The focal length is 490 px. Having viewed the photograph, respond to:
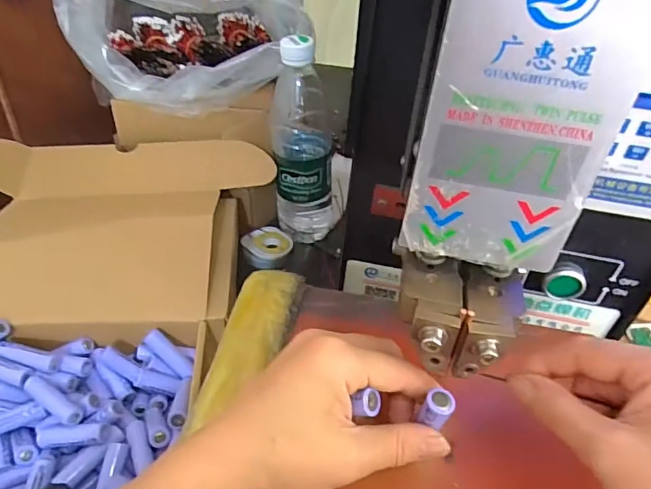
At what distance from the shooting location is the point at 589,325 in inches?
15.58

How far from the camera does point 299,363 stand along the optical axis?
0.229 metres

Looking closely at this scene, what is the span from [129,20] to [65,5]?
0.475 ft

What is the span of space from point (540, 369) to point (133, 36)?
59.2 centimetres

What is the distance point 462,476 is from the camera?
0.263 meters

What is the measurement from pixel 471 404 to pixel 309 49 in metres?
0.340

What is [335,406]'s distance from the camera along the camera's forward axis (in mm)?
226

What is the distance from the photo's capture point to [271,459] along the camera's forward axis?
213 mm

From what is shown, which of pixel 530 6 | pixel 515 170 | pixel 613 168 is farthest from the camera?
pixel 613 168

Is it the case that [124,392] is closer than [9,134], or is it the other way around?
[124,392]

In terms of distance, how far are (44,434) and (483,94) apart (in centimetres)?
35.9

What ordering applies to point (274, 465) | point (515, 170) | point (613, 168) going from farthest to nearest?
1. point (613, 168)
2. point (274, 465)
3. point (515, 170)

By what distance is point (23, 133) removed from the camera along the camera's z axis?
618mm

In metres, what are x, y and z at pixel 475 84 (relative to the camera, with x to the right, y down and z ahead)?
(0.053, -0.056, 0.171)

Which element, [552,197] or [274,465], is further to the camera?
[274,465]

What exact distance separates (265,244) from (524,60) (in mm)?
427

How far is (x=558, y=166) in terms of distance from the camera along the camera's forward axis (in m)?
0.185

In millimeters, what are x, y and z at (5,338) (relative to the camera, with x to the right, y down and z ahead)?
(-245, 72, 374)

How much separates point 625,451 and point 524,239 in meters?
0.096

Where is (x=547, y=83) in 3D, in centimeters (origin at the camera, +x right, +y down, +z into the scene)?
(7.6, -5.5, 16.7)

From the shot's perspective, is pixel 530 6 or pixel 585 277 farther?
pixel 585 277

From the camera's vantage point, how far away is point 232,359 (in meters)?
0.308

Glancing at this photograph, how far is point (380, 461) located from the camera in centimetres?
23.1
